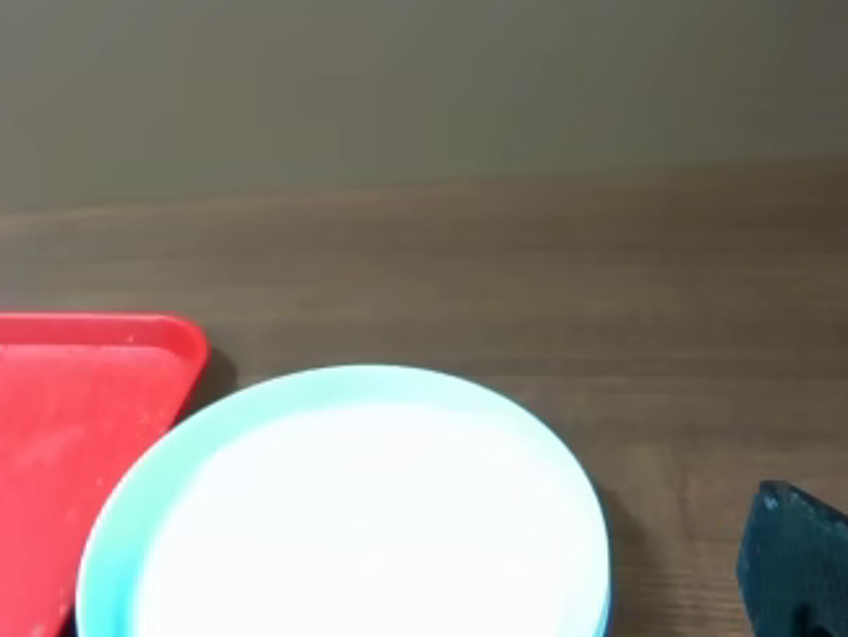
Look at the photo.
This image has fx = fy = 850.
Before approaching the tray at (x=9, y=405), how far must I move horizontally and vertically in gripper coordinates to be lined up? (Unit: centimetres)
left: 17.1 cm and down: 20.5 cm
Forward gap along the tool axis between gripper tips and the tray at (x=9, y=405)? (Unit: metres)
~0.284 m
